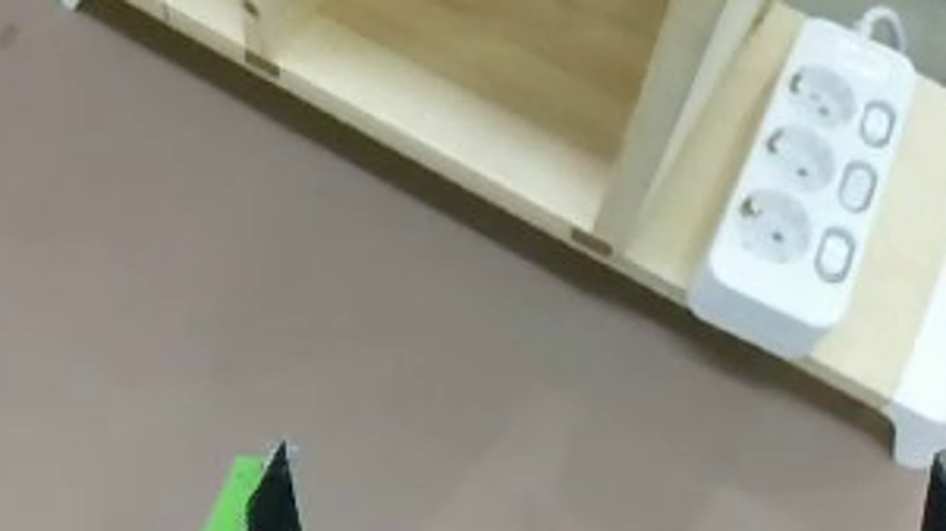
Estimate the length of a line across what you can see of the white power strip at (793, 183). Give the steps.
True size ≈ 6.8 cm
Opposite edges: (744, 162), (871, 217)
Apparent size = sqrt((871 - 744)^2 + (217 - 162)^2) = 138 px
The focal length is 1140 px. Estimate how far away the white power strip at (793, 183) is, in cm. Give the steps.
Depth = focal length * true size / apparent size = 1140 * 6.8 / 138 = 56.2 cm
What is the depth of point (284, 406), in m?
0.540
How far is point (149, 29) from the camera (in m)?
0.639
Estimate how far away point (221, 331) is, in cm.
55.4
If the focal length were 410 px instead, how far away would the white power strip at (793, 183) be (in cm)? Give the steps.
Depth = focal length * true size / apparent size = 410 * 6.8 / 138 = 20.2 cm
